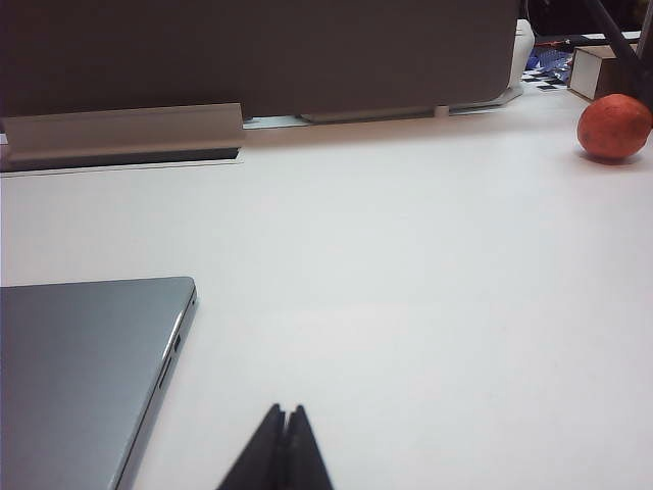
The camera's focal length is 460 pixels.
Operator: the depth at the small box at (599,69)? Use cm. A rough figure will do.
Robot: Its depth is about 73 cm.
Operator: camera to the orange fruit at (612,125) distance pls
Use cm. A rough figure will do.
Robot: Roughly 53 cm.
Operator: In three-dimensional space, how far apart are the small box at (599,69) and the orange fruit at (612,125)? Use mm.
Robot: About 262 mm apart.
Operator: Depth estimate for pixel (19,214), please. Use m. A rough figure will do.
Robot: Roughly 0.54 m.
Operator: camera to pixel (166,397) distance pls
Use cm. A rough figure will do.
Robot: Roughly 29 cm from the viewpoint.
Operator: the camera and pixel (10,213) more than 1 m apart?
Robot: no
